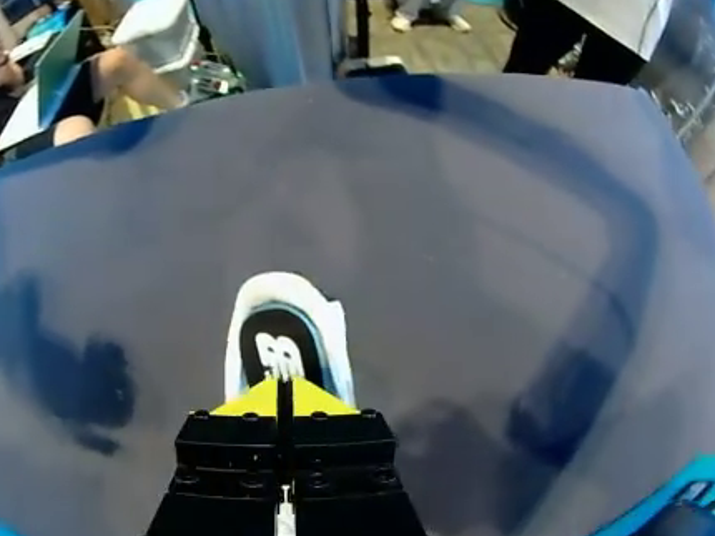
Looking at this photo, is the spot at (183, 82) farther from the camera than the spot at (266, 481)? Reply YES or NO.
YES.
How far away from the viewer does the spot at (178, 290) sit? Reply in plain English.
The spot at (178, 290) appears at a camera distance of 33.9 cm.
What's the camera's distance to the spot at (401, 313)? Reply in plain English.
The spot at (401, 313) sits 33.8 cm from the camera.
Quick one: depth of the spot at (132, 27)? Reply in plain English.
The z-distance from the camera to the spot at (132, 27) is 105.0 cm.
Estimate the distance between the camera and the spot at (167, 395). Reply in plain English.
The estimated depth of the spot at (167, 395) from the camera is 29.9 cm.
